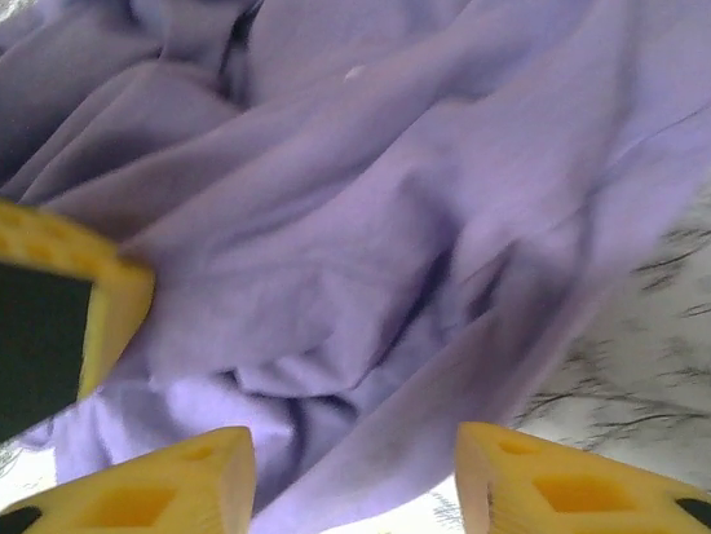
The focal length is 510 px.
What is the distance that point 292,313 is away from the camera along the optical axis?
0.511 feet

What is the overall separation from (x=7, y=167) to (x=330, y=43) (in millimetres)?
148

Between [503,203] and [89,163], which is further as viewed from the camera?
[89,163]

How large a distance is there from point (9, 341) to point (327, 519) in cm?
10.5

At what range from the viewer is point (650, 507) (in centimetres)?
6.3

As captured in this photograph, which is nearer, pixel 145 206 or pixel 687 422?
pixel 687 422

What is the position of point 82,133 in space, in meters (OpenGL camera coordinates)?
(-0.102, 0.049, -0.184)

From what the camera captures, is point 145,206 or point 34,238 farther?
point 145,206

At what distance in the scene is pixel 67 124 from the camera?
0.201 meters

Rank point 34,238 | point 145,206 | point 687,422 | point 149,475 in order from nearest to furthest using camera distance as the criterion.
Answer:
point 149,475 → point 34,238 → point 687,422 → point 145,206

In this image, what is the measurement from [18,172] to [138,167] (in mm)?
76

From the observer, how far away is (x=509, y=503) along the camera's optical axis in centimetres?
6.6

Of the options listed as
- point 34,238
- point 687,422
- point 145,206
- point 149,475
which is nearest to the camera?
point 149,475

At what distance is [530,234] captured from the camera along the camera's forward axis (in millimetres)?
148

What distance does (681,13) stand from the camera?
14.8cm

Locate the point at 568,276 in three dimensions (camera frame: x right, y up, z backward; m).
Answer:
(0.062, -0.003, -0.148)

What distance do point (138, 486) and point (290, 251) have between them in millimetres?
91

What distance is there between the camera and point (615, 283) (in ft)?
0.491

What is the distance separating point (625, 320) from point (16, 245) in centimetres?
17.2

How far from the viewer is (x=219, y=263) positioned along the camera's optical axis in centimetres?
15.7

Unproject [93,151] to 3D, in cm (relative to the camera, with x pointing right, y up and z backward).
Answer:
(-9.5, 4.2, -18.1)

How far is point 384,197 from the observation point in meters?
0.146
